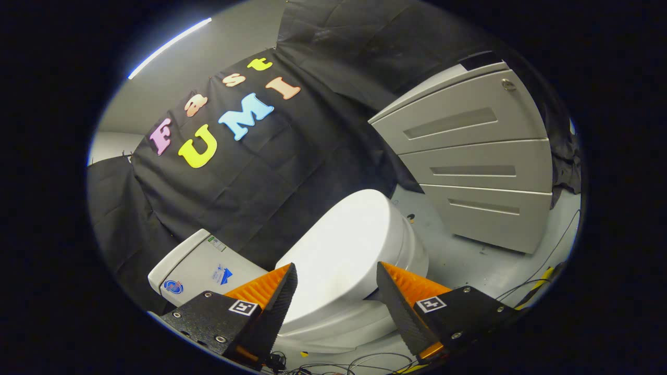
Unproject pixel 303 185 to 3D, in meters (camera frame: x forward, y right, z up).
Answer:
(1.000, -0.217, 0.060)

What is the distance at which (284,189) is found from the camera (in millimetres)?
964

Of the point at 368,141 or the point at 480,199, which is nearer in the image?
the point at 480,199

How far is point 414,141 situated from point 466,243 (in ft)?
1.60

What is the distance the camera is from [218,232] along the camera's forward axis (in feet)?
2.69

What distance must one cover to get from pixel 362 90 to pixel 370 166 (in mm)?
587

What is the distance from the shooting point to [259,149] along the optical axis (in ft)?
2.99

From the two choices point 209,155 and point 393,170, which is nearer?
point 209,155

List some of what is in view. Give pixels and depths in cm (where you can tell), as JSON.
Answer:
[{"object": "bowl", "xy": [411, 250]}, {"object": "grey three-drawer cabinet", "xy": [474, 166], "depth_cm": 25.1}]

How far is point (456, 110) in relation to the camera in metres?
0.19

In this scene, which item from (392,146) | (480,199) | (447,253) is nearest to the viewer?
(480,199)

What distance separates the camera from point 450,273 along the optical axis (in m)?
0.45

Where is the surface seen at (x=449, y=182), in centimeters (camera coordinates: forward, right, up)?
(35.1, 26.5, 3.4)

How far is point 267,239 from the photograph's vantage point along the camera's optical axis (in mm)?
927

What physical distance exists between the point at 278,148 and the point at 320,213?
0.53 m

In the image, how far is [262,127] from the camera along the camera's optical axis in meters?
0.91

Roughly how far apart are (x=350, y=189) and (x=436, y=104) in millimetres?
906

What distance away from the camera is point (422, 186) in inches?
17.97
